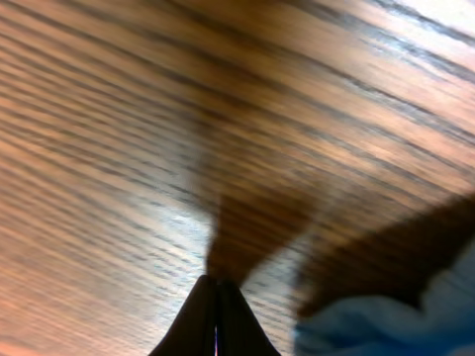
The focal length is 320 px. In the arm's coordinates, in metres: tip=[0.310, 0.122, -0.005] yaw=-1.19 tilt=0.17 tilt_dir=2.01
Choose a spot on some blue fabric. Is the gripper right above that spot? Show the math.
Blue fabric: at (473, 315)
Going straight down, the gripper lands at: (217, 283)
Error right in the image ~ 0.066 m
Error up in the image ~ 0.007 m (measured in the arm's xy plane; from this camera angle, the point appears below the landing spot)
Image right, in the arm's axes = (cos(yaw), sin(yaw)) = (cos(-1.19), sin(-1.19)) = (0.372, -0.928)
Image up, in the arm's axes = (-sin(yaw), cos(yaw)) = (0.928, 0.372)
Move = error right * image right + error up * image up = 0.066 * (0.372, -0.928) + 0.007 * (0.928, 0.372) = (0.031, -0.059) m
Target = tip + move = (0.310, 0.122) + (0.031, -0.059) = (0.341, 0.063) m
Distance to move = sqrt(0.031**2 + (-0.059)**2) = 0.067 m
Lined up (within 0.02 m)? 0.067 >= 0.02, so no
